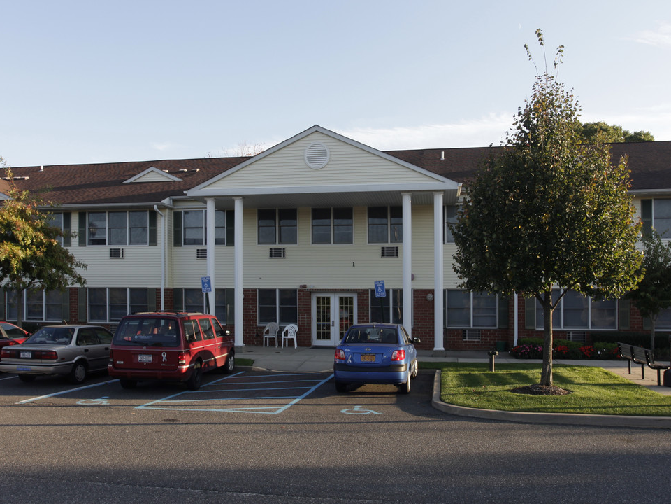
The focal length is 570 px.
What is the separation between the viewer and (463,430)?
8.77 meters

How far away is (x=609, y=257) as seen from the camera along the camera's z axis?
10.7 meters

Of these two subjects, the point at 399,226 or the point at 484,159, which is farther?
the point at 399,226

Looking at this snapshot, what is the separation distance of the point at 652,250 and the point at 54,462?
54.9 ft

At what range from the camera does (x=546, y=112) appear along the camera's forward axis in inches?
449

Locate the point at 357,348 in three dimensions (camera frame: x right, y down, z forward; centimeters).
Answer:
(45, 195, 1155)

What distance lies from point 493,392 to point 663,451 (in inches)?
154

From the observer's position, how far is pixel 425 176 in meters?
18.3

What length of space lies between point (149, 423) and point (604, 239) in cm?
871

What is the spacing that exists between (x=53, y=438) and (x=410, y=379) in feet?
25.3

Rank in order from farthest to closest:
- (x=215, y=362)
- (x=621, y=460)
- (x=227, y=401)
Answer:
1. (x=215, y=362)
2. (x=227, y=401)
3. (x=621, y=460)

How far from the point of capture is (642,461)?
7126 mm

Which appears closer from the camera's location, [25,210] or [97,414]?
[97,414]

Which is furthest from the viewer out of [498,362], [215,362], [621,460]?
[498,362]

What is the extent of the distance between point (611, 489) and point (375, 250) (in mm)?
15232

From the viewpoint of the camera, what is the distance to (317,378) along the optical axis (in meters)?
14.2

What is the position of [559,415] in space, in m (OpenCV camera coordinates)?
(3.68, 2.68, 9.38)

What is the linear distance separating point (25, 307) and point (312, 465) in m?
20.8

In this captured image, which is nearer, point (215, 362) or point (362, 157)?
point (215, 362)

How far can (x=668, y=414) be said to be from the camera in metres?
9.33

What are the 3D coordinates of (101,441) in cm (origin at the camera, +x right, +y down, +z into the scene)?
(-329, 266, 795)

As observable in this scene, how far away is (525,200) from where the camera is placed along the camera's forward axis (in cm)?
1112

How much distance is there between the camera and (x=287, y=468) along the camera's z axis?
6736mm
